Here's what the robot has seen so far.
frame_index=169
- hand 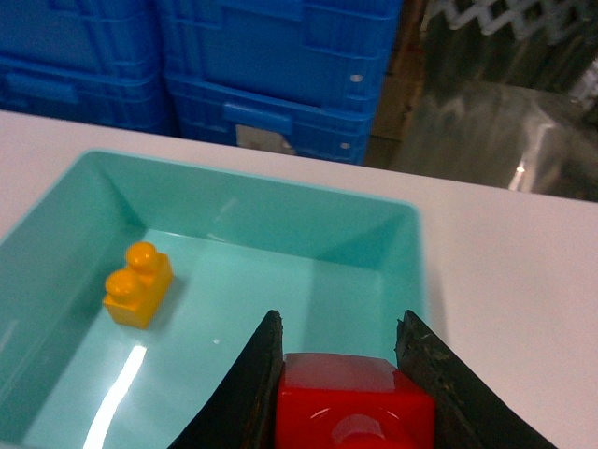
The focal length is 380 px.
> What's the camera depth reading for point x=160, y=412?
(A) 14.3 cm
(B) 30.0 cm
(B)
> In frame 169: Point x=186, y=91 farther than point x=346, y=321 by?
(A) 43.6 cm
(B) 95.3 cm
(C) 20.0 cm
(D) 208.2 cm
(C)
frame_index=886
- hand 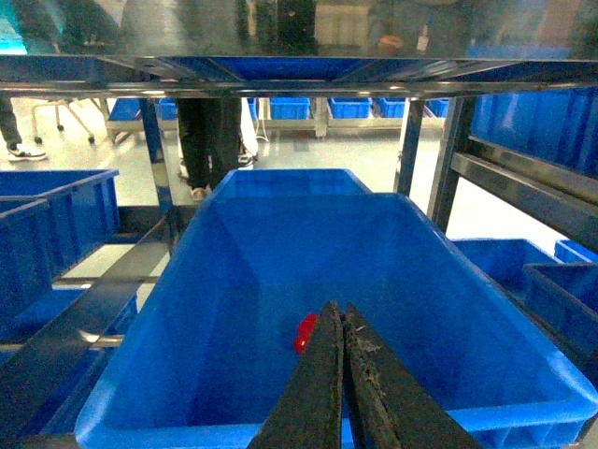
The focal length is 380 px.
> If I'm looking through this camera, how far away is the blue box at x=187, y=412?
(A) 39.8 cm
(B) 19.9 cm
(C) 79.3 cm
(A)
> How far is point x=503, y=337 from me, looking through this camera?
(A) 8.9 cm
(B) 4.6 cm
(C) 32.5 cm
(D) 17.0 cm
(C)
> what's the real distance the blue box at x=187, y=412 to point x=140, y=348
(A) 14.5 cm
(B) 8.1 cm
(A)
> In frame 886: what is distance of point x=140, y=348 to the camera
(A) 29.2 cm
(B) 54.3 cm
(A)
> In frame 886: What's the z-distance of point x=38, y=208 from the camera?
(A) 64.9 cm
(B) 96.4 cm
(A)
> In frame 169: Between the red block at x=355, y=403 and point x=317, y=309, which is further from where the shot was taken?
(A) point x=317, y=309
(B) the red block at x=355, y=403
(A)
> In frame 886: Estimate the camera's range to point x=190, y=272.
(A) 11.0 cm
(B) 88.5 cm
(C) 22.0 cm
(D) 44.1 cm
(D)
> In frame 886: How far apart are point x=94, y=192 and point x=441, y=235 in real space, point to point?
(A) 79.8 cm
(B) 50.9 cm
(A)
